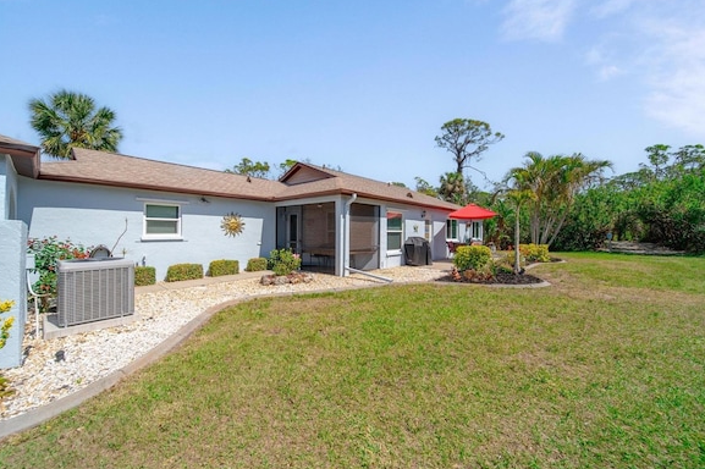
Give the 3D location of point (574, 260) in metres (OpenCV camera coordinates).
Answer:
(10.09, 1.18, 14.76)

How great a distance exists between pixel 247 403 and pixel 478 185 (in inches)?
1574

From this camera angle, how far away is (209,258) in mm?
11423

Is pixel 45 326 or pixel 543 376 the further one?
pixel 45 326

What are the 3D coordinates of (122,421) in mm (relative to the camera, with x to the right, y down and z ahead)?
(-2223, 1809, 3032)

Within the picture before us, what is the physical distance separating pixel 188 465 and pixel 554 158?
18.3m

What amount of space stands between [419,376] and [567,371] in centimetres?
187

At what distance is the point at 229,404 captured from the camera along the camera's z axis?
10.8 feet

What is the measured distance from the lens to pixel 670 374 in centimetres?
404

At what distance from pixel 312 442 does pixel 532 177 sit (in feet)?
55.7

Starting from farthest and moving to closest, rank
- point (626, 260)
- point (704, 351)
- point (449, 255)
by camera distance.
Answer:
point (449, 255), point (626, 260), point (704, 351)

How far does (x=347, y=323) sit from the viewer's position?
19.2ft

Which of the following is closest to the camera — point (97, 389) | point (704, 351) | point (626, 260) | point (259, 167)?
point (97, 389)

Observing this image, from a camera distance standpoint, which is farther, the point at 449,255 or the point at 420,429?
the point at 449,255

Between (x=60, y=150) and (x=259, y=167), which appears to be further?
(x=259, y=167)

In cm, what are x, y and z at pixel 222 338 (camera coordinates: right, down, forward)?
(-211, 169, 512)

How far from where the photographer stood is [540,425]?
3.02m

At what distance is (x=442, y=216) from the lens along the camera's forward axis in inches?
698

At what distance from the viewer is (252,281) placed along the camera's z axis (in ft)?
34.1

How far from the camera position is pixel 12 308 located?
3984mm

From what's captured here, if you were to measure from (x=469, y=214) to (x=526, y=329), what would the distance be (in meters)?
11.6

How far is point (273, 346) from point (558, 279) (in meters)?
9.43

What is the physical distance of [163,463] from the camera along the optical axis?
2520mm
